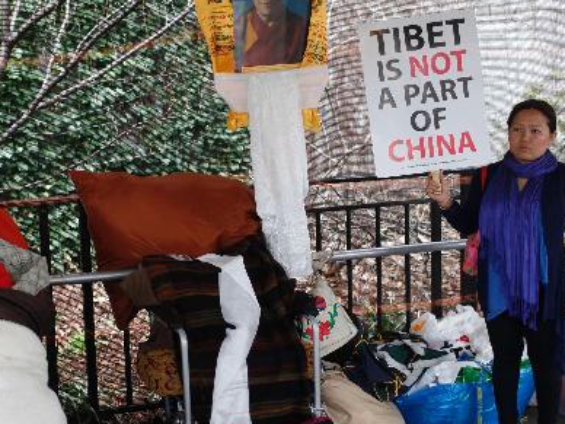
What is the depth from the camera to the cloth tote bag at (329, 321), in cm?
310.0
